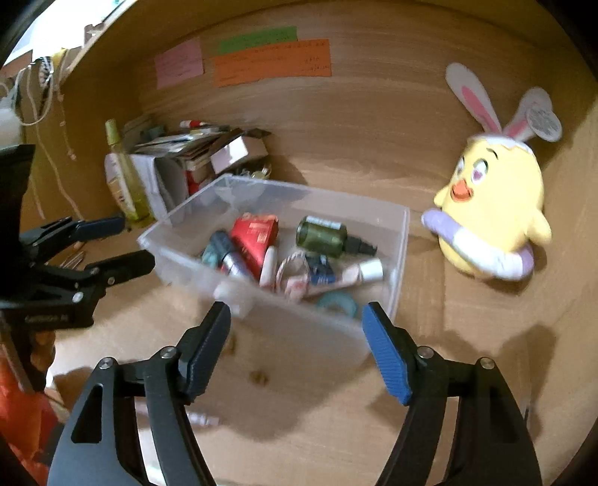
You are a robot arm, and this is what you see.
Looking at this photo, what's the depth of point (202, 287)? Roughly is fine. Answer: about 8in
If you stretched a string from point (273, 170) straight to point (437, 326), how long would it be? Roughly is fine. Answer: about 14in
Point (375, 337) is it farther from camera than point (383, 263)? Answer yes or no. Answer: no
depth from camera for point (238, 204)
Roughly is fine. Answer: about 13in
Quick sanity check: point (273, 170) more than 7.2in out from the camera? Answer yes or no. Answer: yes
